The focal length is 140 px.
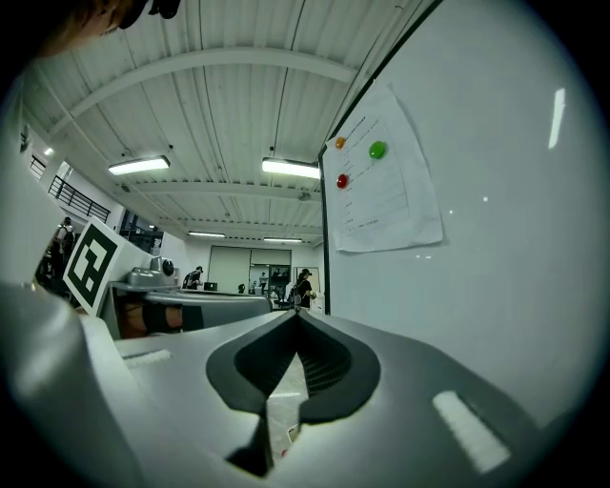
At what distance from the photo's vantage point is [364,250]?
0.227 metres

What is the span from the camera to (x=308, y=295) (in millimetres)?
2693

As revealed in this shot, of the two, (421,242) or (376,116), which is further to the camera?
(376,116)

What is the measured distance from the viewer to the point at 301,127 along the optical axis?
53.68 inches

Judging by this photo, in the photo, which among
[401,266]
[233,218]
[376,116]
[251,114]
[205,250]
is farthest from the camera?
[205,250]

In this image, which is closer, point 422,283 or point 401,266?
point 422,283

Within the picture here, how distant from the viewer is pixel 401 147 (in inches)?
6.18

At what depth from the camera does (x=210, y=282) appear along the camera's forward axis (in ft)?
13.918

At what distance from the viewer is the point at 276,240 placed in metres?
4.256

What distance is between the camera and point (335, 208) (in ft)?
1.068

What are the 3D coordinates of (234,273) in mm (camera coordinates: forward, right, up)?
(4399, -2269, -1023)

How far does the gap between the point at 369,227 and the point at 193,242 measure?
581.2 centimetres

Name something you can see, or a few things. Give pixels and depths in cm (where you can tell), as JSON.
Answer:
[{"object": "whiteboard", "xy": [505, 286]}, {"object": "paper sheet", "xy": [386, 185], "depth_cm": 18.8}]

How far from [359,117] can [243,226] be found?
163.68 inches

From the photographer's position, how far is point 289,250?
4648 millimetres

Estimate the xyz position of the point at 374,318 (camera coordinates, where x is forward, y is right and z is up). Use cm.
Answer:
(19.2, 10.7, -11.7)

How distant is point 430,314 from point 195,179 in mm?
3019

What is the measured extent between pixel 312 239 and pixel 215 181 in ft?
10.104
